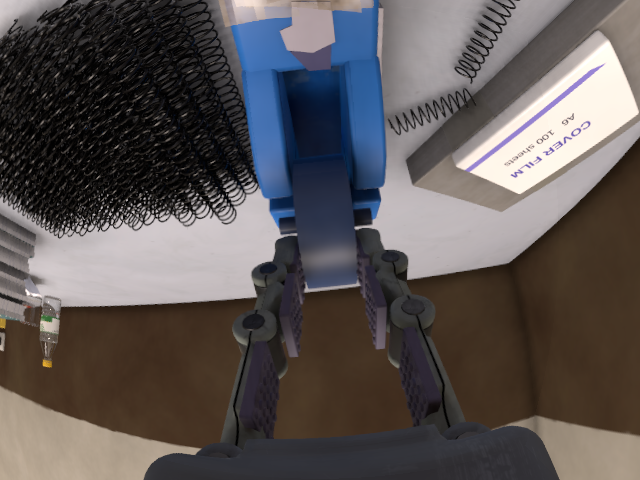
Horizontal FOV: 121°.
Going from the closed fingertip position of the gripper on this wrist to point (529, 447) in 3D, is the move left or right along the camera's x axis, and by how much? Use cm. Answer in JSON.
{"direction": "right", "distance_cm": 3.1}

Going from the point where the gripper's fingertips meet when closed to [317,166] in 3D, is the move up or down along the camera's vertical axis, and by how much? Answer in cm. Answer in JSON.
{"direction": "up", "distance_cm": 5.0}

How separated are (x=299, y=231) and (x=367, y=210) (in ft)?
0.16

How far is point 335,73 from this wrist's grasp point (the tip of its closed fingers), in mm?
115

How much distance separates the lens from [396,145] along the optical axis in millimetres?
250

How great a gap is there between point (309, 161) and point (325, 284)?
0.209 ft

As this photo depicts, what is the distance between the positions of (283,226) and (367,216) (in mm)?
47

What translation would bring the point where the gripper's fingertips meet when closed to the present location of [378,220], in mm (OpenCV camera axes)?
(70, -39, 244)

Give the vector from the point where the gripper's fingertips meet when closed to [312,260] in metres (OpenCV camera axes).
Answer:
(-0.008, -0.005, 0.002)

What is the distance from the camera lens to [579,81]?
121mm

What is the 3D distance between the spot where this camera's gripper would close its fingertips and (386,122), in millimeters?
144

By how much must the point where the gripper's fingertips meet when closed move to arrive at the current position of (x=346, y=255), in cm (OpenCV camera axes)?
(0.7, -0.7, 0.1)

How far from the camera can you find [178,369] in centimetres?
68.7

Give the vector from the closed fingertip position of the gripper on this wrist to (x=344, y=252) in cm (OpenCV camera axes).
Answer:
(0.6, -0.8, 0.0)

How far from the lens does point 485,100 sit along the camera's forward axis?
18.3cm

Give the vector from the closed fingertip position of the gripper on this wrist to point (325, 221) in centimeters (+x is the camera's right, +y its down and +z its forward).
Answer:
(-0.2, -2.2, -0.4)

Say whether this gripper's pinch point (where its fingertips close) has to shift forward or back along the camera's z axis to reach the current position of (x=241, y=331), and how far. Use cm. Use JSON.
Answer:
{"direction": "back", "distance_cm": 4.8}

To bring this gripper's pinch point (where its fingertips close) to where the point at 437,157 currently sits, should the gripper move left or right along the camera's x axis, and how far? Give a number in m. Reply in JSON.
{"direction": "right", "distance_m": 0.091}

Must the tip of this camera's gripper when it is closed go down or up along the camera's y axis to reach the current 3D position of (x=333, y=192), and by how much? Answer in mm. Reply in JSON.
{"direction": "up", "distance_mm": 36}

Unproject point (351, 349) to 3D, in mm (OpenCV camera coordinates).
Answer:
(71, 248, 655)
